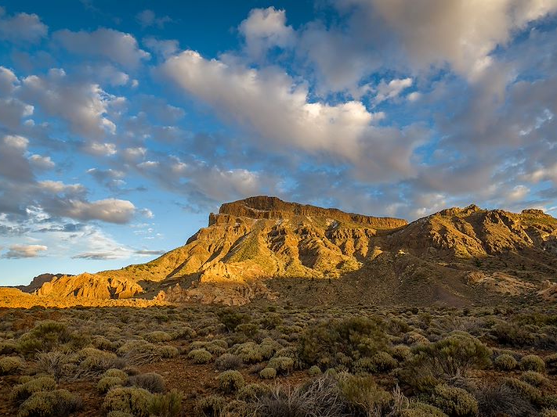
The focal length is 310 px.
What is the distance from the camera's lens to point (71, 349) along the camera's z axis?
12375mm

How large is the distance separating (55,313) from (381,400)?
31670 millimetres

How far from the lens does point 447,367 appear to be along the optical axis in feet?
28.8

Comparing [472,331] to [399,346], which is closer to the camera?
[399,346]

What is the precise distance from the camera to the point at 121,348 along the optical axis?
13.2 meters

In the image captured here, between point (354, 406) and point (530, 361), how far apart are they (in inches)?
301

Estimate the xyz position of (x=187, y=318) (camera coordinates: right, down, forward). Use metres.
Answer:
(-7.94, 9.74, 27.80)

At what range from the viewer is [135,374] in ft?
33.1

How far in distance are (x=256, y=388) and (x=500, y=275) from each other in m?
69.0

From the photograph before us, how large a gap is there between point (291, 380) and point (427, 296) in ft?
179

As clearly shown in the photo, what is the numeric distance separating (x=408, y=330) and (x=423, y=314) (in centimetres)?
1213

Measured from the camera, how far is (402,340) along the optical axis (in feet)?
50.1

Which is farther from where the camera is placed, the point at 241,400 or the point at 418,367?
the point at 418,367

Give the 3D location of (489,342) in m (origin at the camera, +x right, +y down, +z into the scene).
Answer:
(10.19, 6.51, 14.58)

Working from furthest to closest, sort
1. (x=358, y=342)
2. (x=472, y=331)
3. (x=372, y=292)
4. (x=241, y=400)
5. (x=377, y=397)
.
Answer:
1. (x=372, y=292)
2. (x=472, y=331)
3. (x=358, y=342)
4. (x=241, y=400)
5. (x=377, y=397)

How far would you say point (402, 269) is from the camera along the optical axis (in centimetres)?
7170

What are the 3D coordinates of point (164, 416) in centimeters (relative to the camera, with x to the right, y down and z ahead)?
(-231, 426, 643)

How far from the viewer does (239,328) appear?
1771 cm

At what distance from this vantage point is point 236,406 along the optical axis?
6694 millimetres

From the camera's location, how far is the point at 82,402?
760 cm

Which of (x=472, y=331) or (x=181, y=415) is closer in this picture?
(x=181, y=415)

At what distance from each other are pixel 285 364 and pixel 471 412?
595 centimetres

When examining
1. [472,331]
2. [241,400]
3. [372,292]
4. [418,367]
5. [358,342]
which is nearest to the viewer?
[241,400]
